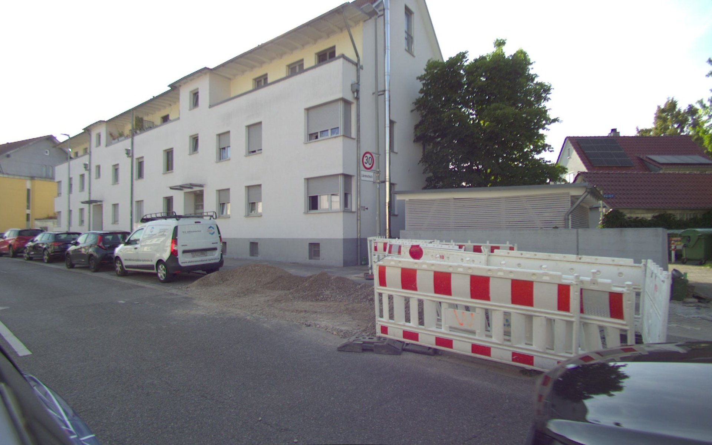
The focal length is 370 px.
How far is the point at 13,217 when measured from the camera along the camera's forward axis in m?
40.8

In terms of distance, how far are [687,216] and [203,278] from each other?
2367cm

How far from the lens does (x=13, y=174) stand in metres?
41.0

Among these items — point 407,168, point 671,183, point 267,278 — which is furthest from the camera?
point 671,183

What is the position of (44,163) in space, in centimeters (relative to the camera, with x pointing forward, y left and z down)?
(4382, 3620, -662)

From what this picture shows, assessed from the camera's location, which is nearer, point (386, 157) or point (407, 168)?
point (386, 157)

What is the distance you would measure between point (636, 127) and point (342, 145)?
37292mm

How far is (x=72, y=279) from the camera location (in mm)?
11589

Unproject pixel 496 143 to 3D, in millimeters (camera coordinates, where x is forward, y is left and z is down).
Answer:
(14704, -5798, -3013)

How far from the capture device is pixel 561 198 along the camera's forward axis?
35.0 feet

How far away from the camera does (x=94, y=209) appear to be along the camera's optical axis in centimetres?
2898

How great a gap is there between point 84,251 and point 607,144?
34722 mm

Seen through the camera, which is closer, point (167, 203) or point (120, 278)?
point (120, 278)

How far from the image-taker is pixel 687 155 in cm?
2759

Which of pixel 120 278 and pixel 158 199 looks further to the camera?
pixel 158 199

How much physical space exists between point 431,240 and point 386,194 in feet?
13.1

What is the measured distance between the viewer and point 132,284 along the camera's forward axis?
10.2 metres

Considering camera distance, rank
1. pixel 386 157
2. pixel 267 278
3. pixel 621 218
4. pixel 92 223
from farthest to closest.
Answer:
pixel 92 223 > pixel 621 218 > pixel 386 157 > pixel 267 278

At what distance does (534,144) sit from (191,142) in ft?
57.0

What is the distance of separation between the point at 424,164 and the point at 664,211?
12.9 m

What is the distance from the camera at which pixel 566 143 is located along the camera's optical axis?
30.7 meters

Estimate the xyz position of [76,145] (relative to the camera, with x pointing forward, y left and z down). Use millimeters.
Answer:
(34124, 25275, -6768)

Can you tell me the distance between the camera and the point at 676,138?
29826 mm
